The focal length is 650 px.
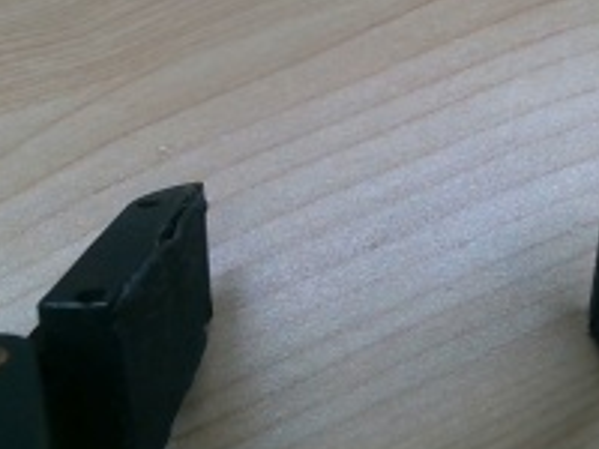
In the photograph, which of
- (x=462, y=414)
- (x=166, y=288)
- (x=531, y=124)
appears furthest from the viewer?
(x=531, y=124)

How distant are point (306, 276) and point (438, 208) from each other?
2.7cm

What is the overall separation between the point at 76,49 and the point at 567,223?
104mm

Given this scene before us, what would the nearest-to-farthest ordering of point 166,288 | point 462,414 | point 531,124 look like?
point 166,288 → point 462,414 → point 531,124

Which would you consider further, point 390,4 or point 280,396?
point 390,4

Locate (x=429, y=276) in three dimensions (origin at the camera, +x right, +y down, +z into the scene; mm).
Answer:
(22, 9, 109)

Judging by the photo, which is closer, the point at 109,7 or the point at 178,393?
the point at 178,393

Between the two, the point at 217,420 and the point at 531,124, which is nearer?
the point at 217,420

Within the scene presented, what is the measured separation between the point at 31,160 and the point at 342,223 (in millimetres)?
60

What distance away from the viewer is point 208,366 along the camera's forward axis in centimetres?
10.4

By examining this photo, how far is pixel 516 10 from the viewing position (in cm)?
13.6

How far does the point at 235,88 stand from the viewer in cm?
13.0

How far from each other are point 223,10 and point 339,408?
88 millimetres

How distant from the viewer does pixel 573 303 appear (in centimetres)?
10.5

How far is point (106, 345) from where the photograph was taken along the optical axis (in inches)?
2.53

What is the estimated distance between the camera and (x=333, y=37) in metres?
0.135

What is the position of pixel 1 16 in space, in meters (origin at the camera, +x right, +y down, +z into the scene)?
(-0.064, -0.045, 0.143)

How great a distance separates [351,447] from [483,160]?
0.057 m

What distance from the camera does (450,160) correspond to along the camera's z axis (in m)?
0.120

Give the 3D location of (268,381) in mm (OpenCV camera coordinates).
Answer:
(-5, 24, 103)

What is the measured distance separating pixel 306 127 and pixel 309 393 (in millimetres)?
50

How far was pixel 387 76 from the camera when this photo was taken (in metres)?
0.130

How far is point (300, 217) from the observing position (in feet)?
0.380
